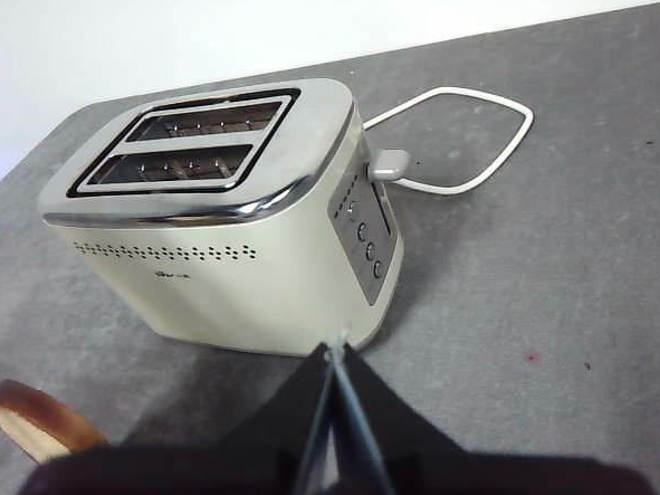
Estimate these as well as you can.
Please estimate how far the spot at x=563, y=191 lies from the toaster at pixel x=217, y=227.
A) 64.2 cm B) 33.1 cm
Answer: B
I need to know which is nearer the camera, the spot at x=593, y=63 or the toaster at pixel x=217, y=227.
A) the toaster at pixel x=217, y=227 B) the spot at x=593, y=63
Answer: A
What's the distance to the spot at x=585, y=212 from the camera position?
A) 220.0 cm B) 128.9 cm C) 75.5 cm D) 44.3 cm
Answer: D
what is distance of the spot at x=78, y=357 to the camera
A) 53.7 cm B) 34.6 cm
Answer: A
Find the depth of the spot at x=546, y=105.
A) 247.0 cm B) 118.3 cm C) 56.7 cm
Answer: C
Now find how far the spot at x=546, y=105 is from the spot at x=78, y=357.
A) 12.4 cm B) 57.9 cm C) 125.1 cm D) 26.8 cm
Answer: B
